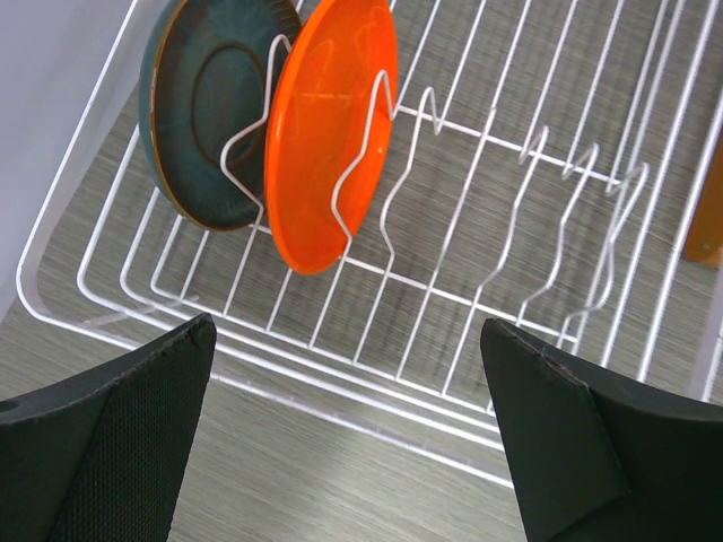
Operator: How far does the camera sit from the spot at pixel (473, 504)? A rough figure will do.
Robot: 12 inches
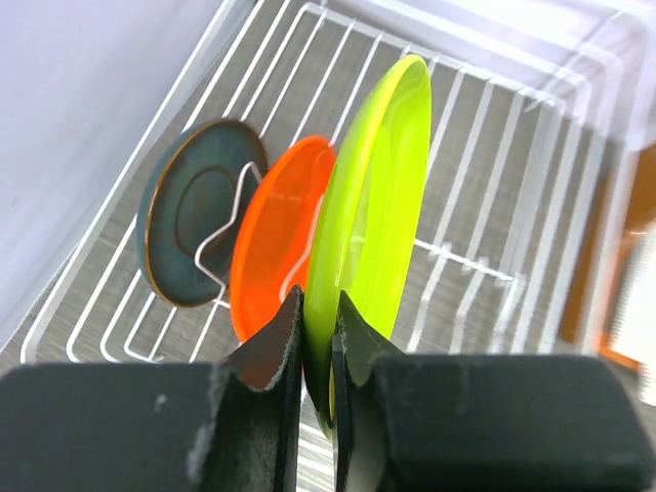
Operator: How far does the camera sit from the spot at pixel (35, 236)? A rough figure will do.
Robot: 13 inches
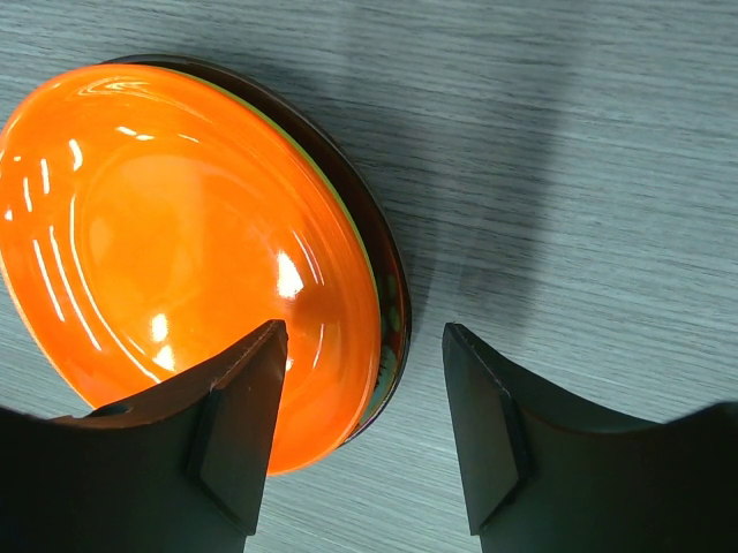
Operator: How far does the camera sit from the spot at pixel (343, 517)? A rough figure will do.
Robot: 9 inches
